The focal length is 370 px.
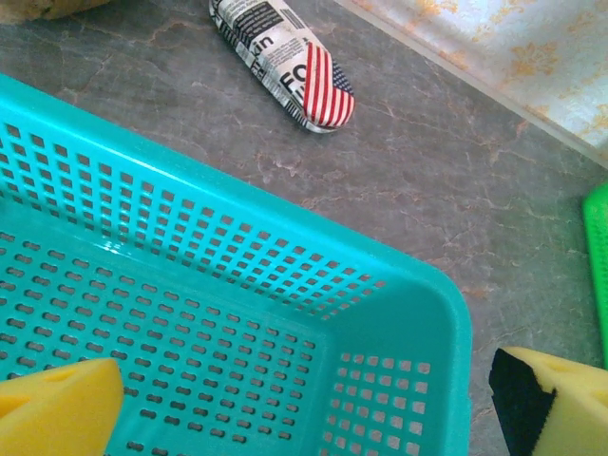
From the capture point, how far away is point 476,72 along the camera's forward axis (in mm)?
462

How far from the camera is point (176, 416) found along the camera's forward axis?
234 mm

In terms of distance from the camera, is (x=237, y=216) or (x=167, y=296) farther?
(x=167, y=296)

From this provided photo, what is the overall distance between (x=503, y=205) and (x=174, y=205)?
357 millimetres

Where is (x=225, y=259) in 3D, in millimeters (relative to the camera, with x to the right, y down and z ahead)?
(-45, 19, 231)

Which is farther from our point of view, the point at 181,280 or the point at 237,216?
the point at 181,280

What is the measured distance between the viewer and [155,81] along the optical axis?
0.982 ft

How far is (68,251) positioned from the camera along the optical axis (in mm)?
238

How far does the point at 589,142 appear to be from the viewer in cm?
50.4

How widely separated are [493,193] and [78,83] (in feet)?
1.321

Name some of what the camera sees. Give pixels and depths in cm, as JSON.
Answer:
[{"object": "striped shoe", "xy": [286, 62], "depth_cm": 30.8}, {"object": "teal basket", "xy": [446, 314], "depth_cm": 20.7}]

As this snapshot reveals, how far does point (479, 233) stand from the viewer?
0.378 metres

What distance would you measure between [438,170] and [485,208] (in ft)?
0.219

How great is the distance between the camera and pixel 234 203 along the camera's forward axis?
0.594 ft

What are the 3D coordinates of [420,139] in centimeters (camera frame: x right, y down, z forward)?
(12.6, -9.3, 38.7)

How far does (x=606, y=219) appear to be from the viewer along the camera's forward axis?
1.373ft

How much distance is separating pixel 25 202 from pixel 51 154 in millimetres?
69

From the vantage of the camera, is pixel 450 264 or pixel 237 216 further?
pixel 450 264
